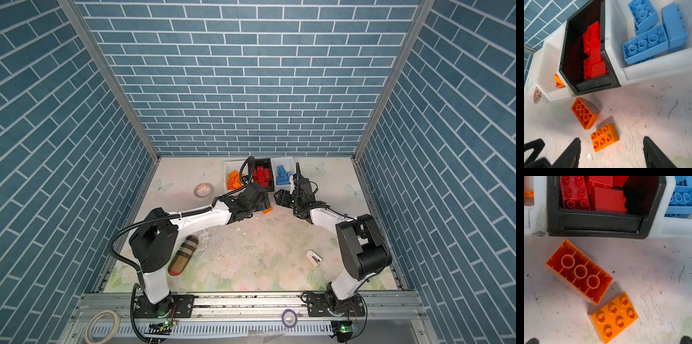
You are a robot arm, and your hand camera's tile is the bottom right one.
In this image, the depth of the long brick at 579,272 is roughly 17.0 centimeters.
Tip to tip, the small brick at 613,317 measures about 4.9 centimeters.
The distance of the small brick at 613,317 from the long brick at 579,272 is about 6.0 centimeters.
